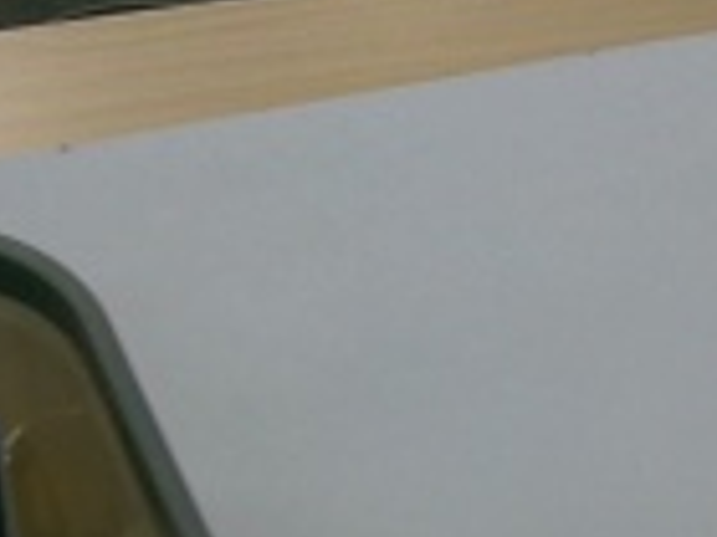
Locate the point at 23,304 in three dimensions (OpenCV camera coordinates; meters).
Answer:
(-0.059, 0.007, 0.202)

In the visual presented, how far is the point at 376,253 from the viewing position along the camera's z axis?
36.2 centimetres

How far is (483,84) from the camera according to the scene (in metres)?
0.435

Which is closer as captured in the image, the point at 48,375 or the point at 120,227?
the point at 48,375

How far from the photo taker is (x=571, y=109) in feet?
1.407

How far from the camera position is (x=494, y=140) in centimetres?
41.1

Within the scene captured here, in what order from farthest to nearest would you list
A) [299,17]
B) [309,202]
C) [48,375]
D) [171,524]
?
[299,17], [309,202], [48,375], [171,524]

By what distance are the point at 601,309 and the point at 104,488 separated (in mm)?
198

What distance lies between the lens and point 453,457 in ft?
1.002

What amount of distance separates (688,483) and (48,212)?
213 mm

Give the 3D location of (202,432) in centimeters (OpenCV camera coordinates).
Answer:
(-4.2, 4.5, 30.3)

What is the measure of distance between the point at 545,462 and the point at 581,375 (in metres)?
0.036

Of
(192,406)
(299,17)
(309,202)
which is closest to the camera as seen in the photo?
(192,406)

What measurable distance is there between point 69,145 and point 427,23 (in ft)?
0.605

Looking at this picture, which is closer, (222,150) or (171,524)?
(171,524)

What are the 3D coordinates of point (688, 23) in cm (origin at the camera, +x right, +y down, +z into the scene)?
(15.5, -11.4, 52.0)

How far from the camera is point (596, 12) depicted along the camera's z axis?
0.520 metres

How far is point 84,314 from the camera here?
0.621 ft

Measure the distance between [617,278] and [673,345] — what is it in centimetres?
3.2

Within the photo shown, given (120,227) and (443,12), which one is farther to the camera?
(443,12)

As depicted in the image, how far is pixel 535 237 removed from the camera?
0.375 m

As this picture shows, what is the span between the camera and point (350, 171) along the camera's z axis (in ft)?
1.280
